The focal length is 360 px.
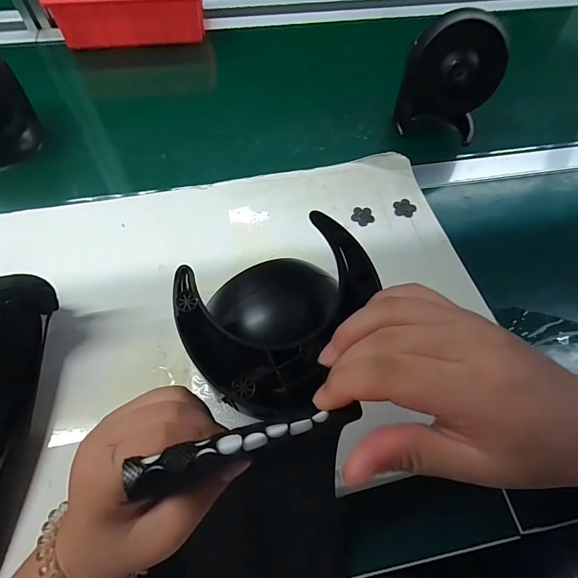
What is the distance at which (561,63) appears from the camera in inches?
44.51

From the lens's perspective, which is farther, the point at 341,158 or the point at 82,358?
the point at 341,158

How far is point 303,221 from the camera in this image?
0.412 m

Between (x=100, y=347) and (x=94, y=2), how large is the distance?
53.5 cm

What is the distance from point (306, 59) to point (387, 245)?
402 mm

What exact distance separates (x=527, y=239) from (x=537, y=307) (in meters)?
0.088

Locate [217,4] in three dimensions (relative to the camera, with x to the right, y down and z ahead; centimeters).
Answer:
(-13.9, -55.5, 69.1)

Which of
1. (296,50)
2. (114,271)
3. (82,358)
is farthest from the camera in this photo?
(296,50)

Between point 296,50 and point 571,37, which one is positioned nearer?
point 296,50

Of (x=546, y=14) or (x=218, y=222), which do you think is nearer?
(x=218, y=222)

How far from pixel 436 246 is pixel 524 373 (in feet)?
0.933

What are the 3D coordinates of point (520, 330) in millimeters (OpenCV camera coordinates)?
(224, 40, 349)

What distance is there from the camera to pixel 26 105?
46.9cm

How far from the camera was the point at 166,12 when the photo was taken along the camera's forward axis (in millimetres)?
560

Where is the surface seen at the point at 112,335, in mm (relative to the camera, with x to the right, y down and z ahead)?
(-166, 43, 340)

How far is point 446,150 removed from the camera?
0.499 m

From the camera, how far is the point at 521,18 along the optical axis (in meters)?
1.174

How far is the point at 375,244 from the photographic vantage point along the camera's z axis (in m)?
0.402

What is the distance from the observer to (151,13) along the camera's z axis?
556 mm

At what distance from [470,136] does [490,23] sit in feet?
0.428

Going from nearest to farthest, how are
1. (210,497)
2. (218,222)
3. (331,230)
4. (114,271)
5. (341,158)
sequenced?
(210,497)
(331,230)
(114,271)
(218,222)
(341,158)

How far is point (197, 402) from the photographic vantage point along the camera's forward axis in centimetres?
19.9

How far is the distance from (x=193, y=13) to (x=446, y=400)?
2.249 ft
